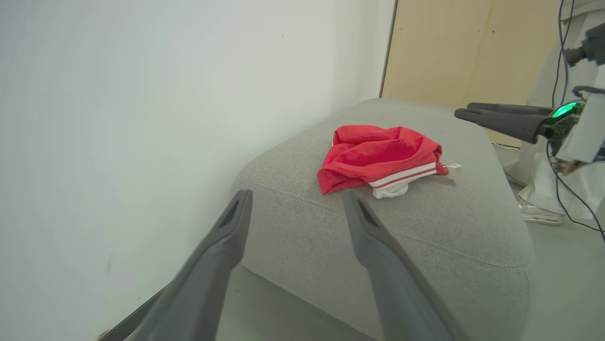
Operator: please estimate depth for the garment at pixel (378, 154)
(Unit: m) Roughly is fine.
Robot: roughly 0.37m
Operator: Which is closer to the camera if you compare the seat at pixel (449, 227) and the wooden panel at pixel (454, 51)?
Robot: the seat
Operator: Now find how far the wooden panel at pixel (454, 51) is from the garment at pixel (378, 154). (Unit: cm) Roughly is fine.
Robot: roughly 168cm
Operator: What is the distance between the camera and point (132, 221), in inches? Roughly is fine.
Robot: roughly 17in
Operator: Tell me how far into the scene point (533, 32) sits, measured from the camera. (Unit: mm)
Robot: roughly 1303mm
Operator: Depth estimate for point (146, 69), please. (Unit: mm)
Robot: roughly 367mm
